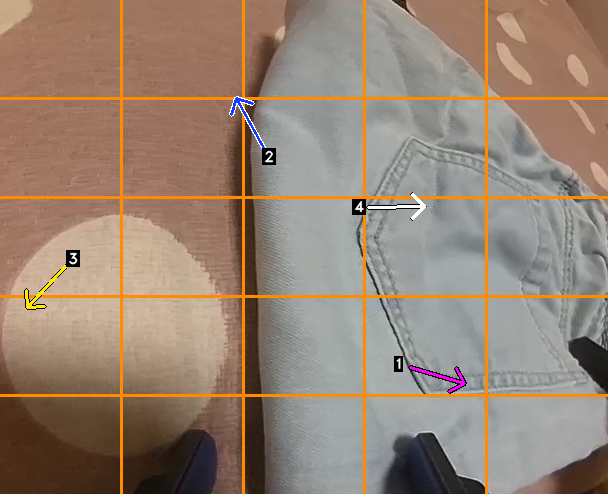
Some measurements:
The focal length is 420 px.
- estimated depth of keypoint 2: 17.1 centimeters.
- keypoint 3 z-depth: 9.5 centimeters.
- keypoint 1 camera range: 13.2 centimeters.
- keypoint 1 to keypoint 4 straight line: 6.5 centimeters.
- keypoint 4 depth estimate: 14.9 centimeters.
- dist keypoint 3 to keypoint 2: 11.8 centimeters.
